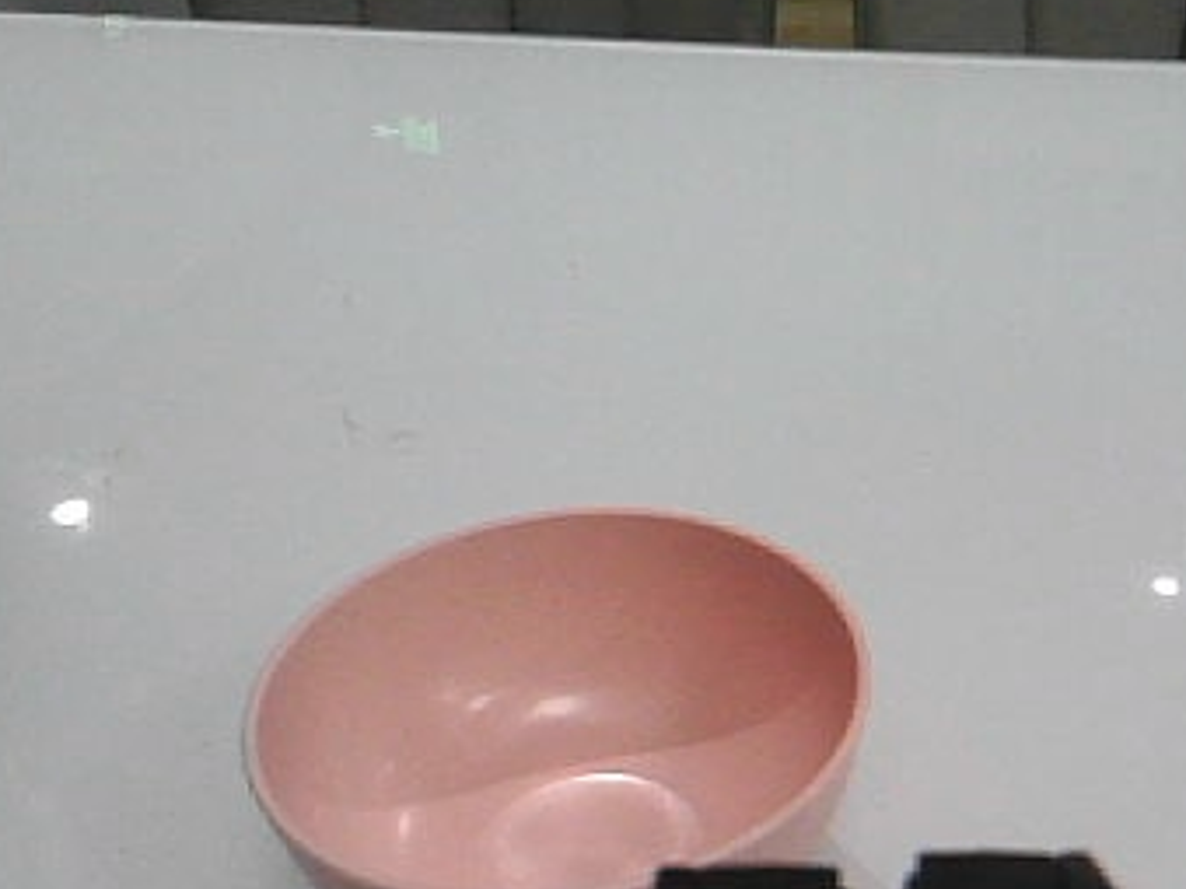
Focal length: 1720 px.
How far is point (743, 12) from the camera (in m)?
1.250
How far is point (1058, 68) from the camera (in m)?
0.861
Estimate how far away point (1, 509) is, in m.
0.541
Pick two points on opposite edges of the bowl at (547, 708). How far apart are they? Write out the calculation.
Actual size: about 13.0 cm
Edges: (318, 884), (813, 573)
Apparent size = sqrt((813 - 318)^2 + (884 - 573)^2) = 585 px
